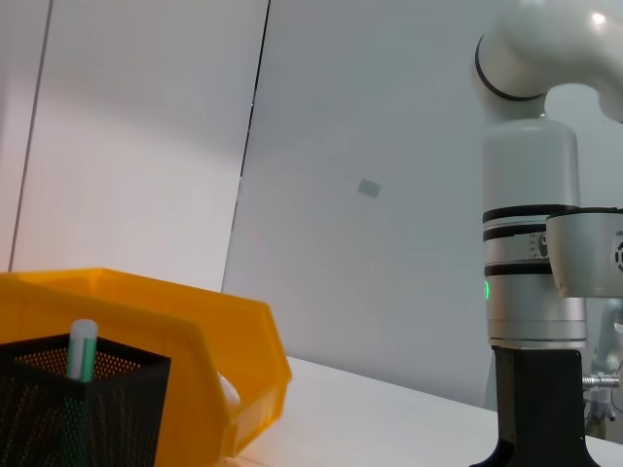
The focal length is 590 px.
Out of the surface at (485, 319) and the pen holder located at (79, 413), which is closer in? Format: JSON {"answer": "pen holder located at (79, 413)"}
Which lies at a shorter distance from the camera: the surface at (414, 274) or the surface at (47, 150)? Format: JSON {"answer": "surface at (47, 150)"}
Give me the range from the camera to the surface at (384, 433). Give it in cm. A rough figure will do. Format: JSON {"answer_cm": 61}
Determine whether the surface at (601, 327) is located at a distance greater than 540 centimeters from the camera. Format: JSON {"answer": false}
